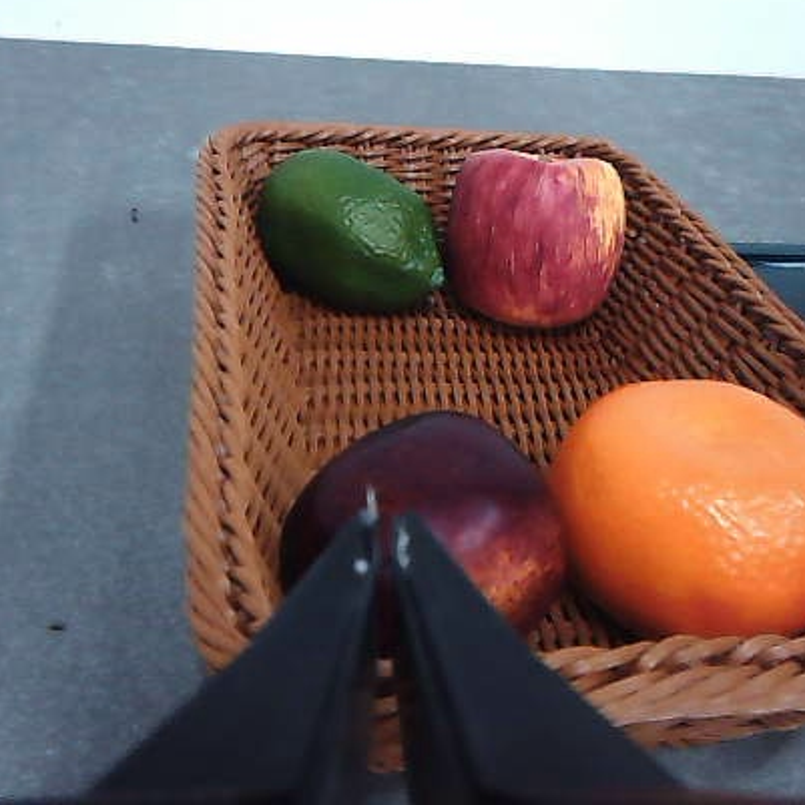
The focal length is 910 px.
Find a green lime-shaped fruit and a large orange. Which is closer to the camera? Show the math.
Green lime-shaped fruit: at (350, 229), depth ≈ 34.8 cm
Large orange: at (707, 506), depth ≈ 21.6 cm
Comparison: 21.6 < 34.8
Closer to the camera: large orange
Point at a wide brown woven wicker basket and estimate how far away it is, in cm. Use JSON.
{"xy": [229, 446], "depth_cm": 21.8}
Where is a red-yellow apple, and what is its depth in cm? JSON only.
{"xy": [539, 235], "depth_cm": 33.8}
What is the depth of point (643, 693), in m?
0.17
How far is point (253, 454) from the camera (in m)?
0.23
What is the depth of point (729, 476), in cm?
22.0
